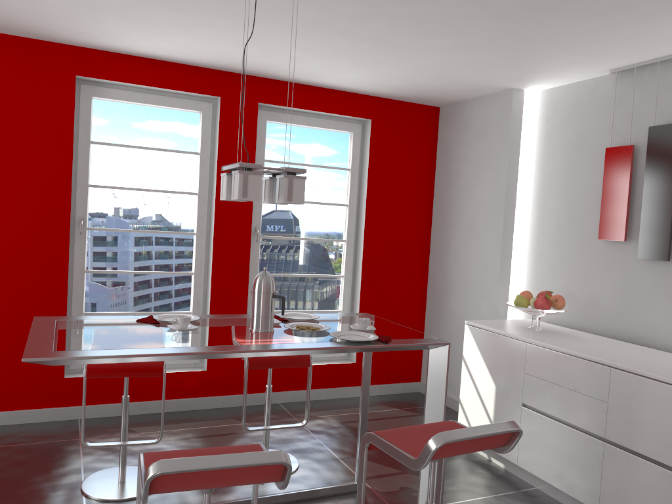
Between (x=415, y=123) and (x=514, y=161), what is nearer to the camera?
(x=514, y=161)

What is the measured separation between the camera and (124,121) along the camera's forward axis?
425 cm

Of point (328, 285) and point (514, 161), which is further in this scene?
point (328, 285)

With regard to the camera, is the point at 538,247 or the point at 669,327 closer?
the point at 669,327

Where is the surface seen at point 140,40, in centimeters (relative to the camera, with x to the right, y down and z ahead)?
(-126, -137, 375)

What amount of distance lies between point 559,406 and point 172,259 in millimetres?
2895

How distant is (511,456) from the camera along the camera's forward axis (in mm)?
3603

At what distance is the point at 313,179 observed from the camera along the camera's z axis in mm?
4911

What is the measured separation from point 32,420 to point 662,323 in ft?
13.6

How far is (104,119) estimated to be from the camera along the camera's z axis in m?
4.20

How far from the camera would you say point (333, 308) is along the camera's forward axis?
5074 mm

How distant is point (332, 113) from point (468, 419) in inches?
103

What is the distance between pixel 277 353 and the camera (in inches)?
90.9

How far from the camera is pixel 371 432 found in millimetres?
2151

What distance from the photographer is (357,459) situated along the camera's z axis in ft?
10.7

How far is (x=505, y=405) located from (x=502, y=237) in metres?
1.35

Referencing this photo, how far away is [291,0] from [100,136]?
6.56 ft

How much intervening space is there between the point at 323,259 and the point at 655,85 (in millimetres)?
2740

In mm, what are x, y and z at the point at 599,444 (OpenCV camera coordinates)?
(1369, 1001, 3024)

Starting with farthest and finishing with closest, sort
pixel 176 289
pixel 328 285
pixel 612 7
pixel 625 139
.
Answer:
pixel 328 285, pixel 176 289, pixel 625 139, pixel 612 7

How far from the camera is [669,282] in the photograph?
343 cm

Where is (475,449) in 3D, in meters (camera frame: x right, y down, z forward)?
(0.48, 0.68, 2.01)

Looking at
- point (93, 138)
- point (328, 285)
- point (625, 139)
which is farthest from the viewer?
point (328, 285)
